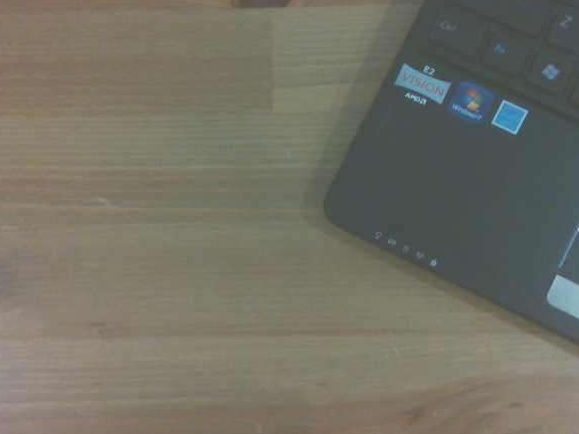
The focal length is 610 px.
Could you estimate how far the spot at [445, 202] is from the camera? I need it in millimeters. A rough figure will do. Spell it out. Two hundred forty-one millimetres
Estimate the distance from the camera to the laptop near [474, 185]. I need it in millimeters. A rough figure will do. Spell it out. Two hundred forty-two millimetres
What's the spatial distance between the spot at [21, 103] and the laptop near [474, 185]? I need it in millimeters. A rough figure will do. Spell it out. One hundred ninety-two millimetres
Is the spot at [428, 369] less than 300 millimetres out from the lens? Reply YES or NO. YES
